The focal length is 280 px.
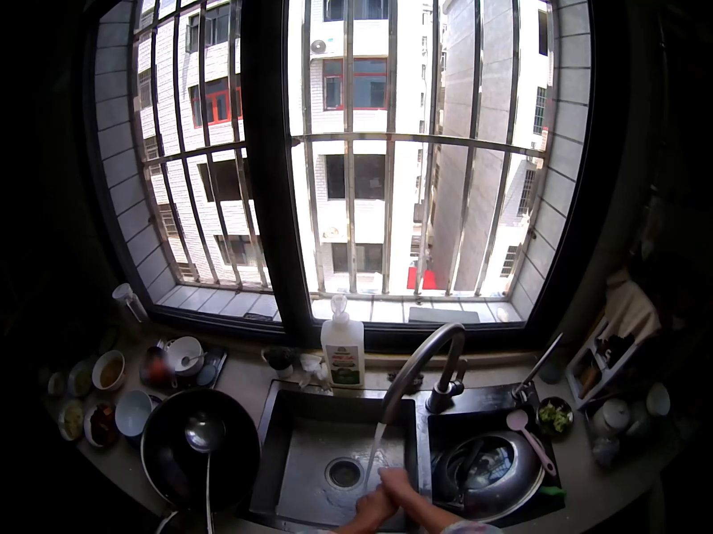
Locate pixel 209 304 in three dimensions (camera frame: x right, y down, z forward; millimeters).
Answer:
(-555, 142, 921)

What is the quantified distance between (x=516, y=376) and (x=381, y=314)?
0.465 m

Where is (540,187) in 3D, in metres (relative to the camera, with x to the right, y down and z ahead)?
(0.541, -0.234, 0.653)

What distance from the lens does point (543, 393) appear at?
576 mm

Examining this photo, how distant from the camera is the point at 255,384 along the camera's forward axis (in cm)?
66.0

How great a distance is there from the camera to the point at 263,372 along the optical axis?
699 mm

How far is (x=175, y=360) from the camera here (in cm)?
67.4

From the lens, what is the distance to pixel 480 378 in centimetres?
67.0

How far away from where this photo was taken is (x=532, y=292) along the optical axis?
0.749 m

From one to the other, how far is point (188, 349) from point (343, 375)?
0.483m

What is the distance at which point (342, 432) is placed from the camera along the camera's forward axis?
2.266ft

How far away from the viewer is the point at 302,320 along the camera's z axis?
65.4 cm

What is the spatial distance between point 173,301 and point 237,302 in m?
0.286

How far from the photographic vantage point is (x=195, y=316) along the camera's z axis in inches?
31.44

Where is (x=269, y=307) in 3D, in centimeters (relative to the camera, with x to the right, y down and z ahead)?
(-29.6, 13.9, 89.1)
